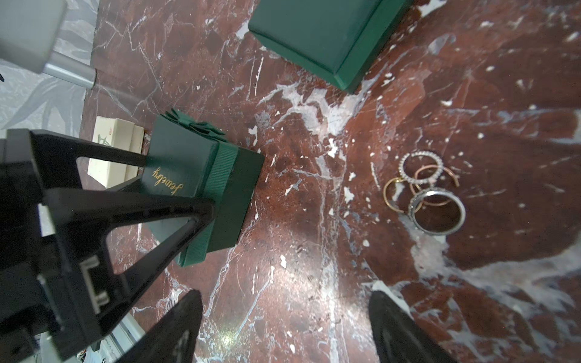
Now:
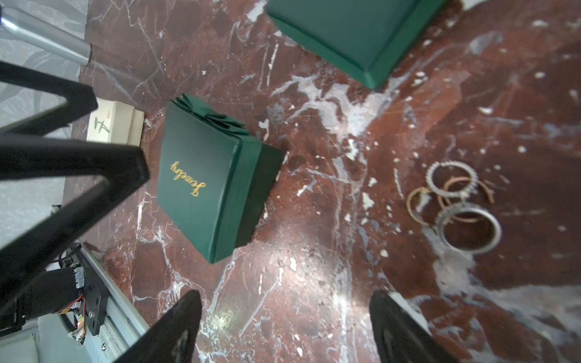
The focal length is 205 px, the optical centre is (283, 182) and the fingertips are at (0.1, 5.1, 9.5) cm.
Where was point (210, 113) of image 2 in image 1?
[193, 122]
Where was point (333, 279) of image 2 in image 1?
[320, 273]
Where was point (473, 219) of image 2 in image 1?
[442, 203]
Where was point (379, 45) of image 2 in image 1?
[344, 51]
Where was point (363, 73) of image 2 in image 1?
[333, 76]
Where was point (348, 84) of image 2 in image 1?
[326, 89]
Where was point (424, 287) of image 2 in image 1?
[404, 272]
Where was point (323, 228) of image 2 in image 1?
[309, 224]
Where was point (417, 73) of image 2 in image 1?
[386, 75]
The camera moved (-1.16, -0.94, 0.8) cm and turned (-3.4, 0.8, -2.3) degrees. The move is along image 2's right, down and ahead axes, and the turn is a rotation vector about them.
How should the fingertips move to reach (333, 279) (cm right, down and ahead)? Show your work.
Match in image 1: (320, 273)
Lens distortion: small
Corrected for the turn = (320, 273) rotated by (3.4, -0.8, 2.3) degrees = (313, 260)
Parallax in x = 313 - 333 = -20 px
Pixels from centre = 313 - 283 = 30 px
Depth = (focal length * move right - pixels from centre * move ahead) / parallax = (205 * (-1.16) - 30 * 0.8) / (-20) = (-237.8 - 24) / (-20) = -261.8 / (-20) = 13.1 cm
Right of the camera ~ 3.2 cm
Down from the camera ~ 5.8 cm
From the fingertips = (right, down, depth) - fingertips = (3.2, 5.8, 13.1) - (0.1, 5.1, 9.5) = (3.1, 0.7, 3.6) cm
If I closed now, would that point be between the fingertips? no
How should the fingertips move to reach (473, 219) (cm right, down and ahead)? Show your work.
Match in image 1: (442, 203)
Lens distortion: small
Corrected for the turn = (442, 203) rotated by (3.4, -0.8, 2.3) degrees = (436, 197)
Parallax in x = 436 - 473 = -37 px
Pixels from centre = 436 - 283 = 153 px
Depth = (focal length * move right - pixels from centre * move ahead) / parallax = (205 * (-1.16) - 153 * 0.8) / (-37) = (-237.8 - 122.4) / (-37) = -360.2 / (-37) = 9.7 cm
Right of the camera ~ 9.1 cm
Down from the camera ~ 1.6 cm
From the fingertips = (right, down, depth) - fingertips = (9.1, 1.6, 9.7) - (0.1, 5.1, 9.5) = (9.0, -3.5, 0.2) cm
If I closed now, would that point be between the fingertips? no
